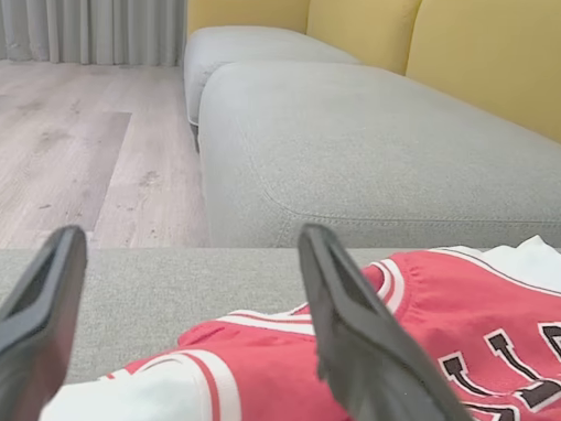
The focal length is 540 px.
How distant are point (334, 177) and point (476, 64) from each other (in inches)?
31.33

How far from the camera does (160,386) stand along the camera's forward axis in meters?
0.205

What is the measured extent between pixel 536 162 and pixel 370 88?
45.4cm

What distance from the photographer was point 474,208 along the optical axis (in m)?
0.664

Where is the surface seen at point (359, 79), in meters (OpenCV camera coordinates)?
(0.179, -0.304, 1.292)

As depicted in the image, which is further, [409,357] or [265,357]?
[265,357]

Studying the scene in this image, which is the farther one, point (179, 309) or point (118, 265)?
point (118, 265)

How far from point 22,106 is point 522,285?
7.659 feet

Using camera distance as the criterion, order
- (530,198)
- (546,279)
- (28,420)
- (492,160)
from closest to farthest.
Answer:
(28,420) < (546,279) < (530,198) < (492,160)

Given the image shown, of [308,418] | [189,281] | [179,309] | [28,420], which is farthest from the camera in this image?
[189,281]

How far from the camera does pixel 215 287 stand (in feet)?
1.214

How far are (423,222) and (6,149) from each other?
1.528 m

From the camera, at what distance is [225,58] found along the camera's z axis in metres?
1.706

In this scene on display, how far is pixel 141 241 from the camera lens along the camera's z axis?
121.0cm

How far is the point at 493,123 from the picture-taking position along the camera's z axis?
0.987 metres

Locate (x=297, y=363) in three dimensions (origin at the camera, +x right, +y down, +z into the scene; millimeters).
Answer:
(7, 68, 245)

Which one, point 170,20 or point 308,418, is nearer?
point 308,418

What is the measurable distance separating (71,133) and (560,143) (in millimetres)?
1570

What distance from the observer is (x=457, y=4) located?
1.416m

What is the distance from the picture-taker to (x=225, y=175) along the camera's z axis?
2.836ft

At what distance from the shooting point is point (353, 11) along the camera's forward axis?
2.093 metres

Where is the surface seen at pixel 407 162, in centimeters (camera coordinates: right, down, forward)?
(15.9, -6.2, 72.8)

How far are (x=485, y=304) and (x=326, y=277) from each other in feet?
0.930
